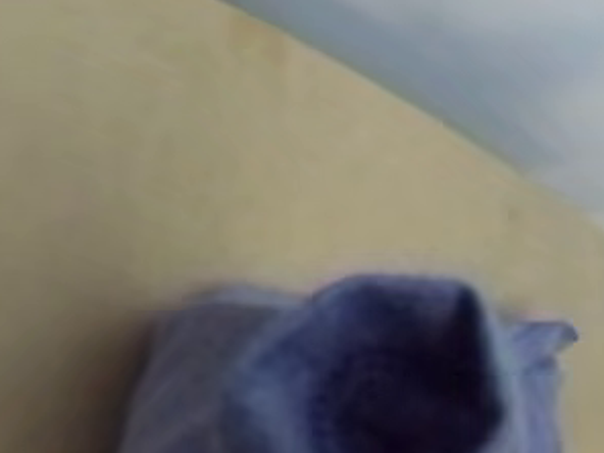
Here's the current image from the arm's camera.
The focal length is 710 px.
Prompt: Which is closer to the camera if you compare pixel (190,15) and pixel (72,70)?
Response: pixel (72,70)

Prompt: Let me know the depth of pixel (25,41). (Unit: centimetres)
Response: 27.5 centimetres

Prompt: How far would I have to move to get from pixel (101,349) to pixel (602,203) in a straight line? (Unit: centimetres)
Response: 97.4 centimetres

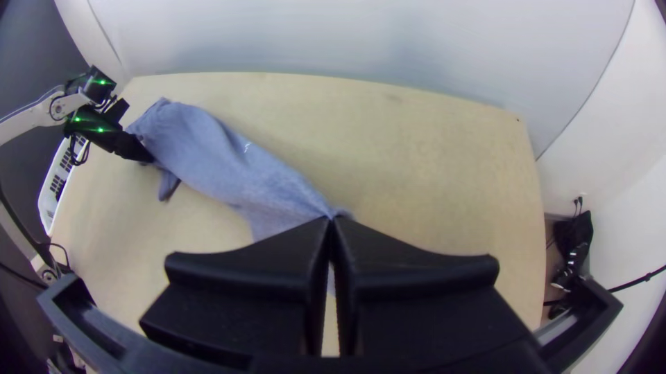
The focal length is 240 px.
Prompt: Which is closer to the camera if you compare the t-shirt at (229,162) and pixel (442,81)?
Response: the t-shirt at (229,162)

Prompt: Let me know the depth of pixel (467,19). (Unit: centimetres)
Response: 38.8 centimetres

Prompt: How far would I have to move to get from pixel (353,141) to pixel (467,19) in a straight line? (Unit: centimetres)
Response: 37.3 centimetres

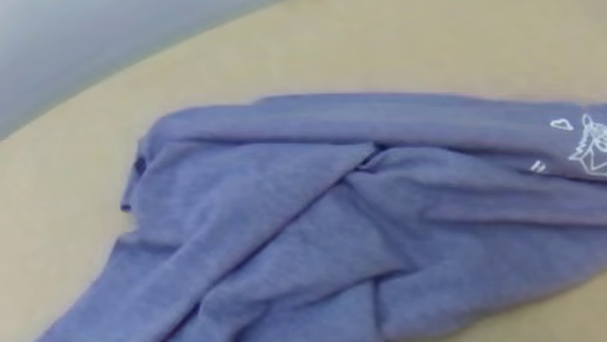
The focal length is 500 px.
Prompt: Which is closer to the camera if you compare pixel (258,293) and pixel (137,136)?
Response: pixel (258,293)

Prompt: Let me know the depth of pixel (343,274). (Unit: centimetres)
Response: 29.0 centimetres

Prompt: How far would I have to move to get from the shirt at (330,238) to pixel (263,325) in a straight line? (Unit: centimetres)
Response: 6.5 centimetres

